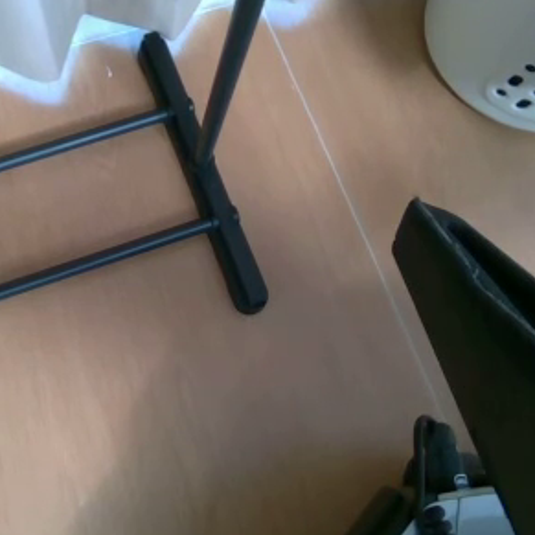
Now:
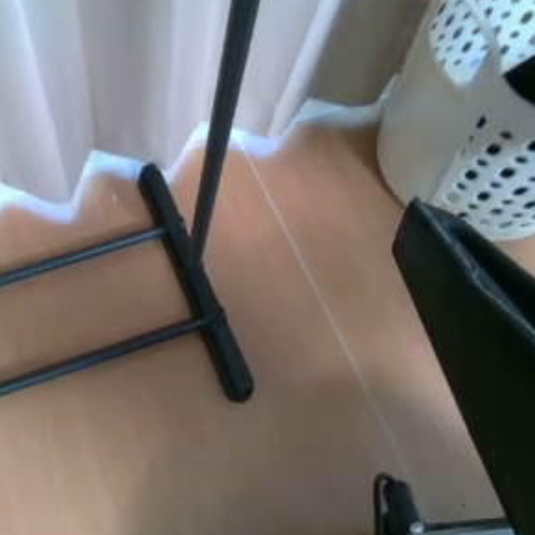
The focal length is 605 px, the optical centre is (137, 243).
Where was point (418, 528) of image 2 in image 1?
[463, 480]
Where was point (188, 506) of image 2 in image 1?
[191, 427]
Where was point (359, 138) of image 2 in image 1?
[403, 5]
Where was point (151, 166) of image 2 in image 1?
[154, 36]
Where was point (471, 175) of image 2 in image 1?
out of view
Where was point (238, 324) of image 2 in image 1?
[251, 226]
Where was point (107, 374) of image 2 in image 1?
[101, 281]
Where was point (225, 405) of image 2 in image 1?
[234, 317]
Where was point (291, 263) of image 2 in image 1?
[315, 156]
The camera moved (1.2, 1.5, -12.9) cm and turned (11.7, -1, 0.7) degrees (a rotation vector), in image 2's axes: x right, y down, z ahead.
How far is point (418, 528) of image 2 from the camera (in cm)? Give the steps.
Same point in image 1: (463, 480)
Lens distortion: small
With the camera's turn undone = (463, 480) rotated by (-11.7, 1, -0.7) degrees = (518, 636)
Parallax in y = 636 - 528 = 108 px
Pixels from centre = 636 - 243 = 393 px
Depth = (focal length * move down - pixels from centre * move ahead) / parallax = (605 * 1.5 - 393 * (-12.9)) / 108 = (907.5 - (-5069.7)) / 108 = 5977.2 / 108 = 55.3 cm
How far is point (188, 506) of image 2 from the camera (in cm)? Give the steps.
Same point in image 1: (191, 427)
Lens distortion: small
With the camera's turn undone = (191, 427) rotated by (-11.7, 1, -0.7) degrees = (210, 573)
Parallax in y = 573 - 506 = 67 px
Pixels from centre = 573 - 243 = 330 px
Depth = (focal length * move down - pixels from centre * move ahead) / parallax = (605 * 1.5 - 330 * (-12.9)) / 67 = (907.5 - (-4257)) / 67 = 5164.5 / 67 = 77.1 cm
